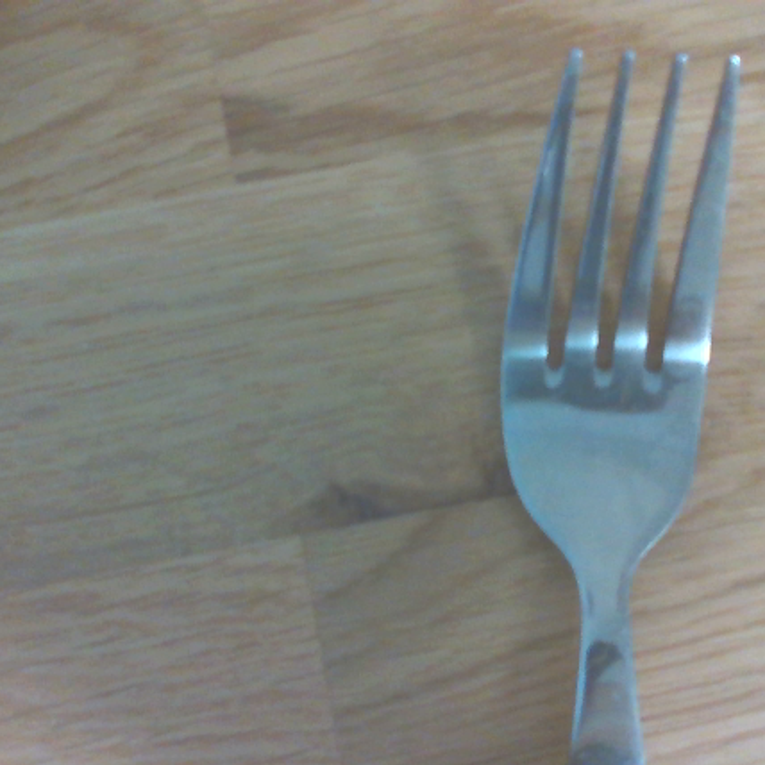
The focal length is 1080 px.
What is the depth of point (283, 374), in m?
0.150
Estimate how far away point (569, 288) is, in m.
0.149
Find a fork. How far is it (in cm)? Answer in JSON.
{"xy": [599, 442], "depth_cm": 14.4}
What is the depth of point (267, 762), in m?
0.147
